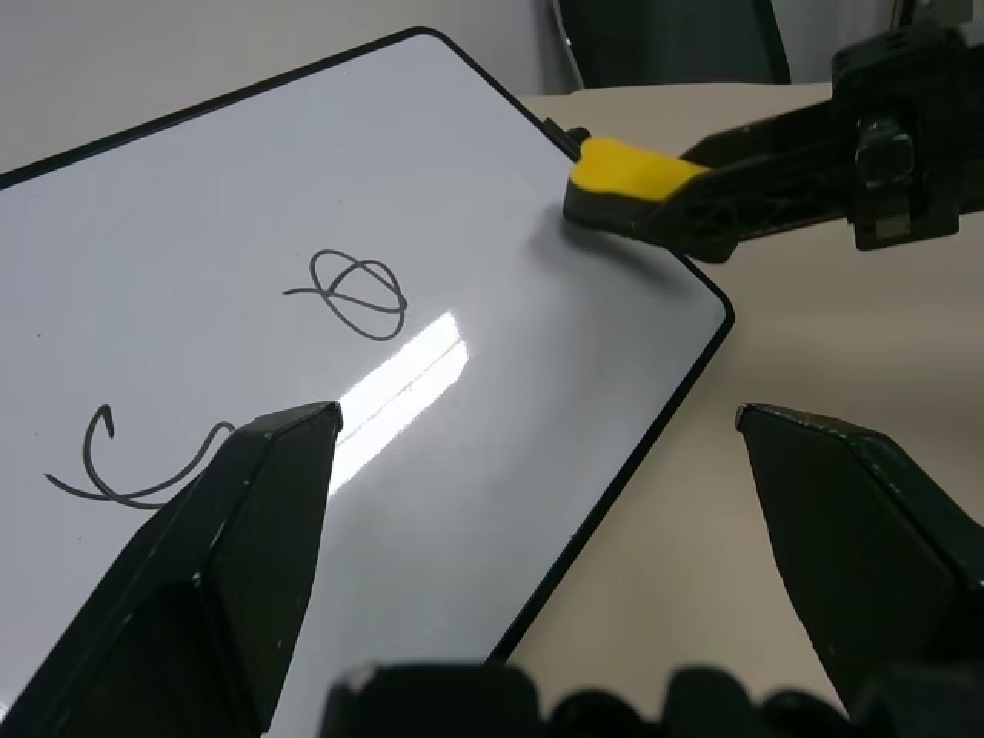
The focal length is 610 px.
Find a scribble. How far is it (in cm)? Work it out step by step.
Position in the image: (329, 292)
Endpoints: (310, 266), (405, 317)
Size in pixels = sqrt((405 - 310)^2 + (317 - 266)^2) = 108 px
Physical size ≈ 3.5 cm
Depth = focal length * physical size / size in pixels = 610 * 3.5 / 108 = 19.8 cm
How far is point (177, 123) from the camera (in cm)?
20.5
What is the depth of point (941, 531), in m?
0.06
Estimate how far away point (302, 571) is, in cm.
8.4
